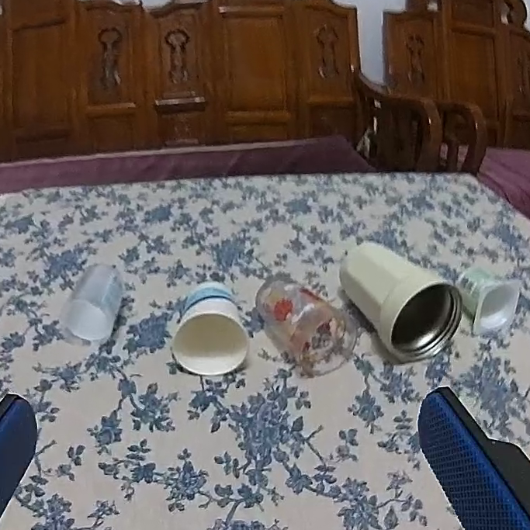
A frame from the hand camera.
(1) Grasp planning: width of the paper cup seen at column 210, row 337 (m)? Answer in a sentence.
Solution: Edge to edge, the paper cup seen at column 210, row 337 spans 0.068 m.
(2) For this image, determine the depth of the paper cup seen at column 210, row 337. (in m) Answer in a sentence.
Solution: The distance from the camera to the paper cup seen at column 210, row 337 is 0.440 m.
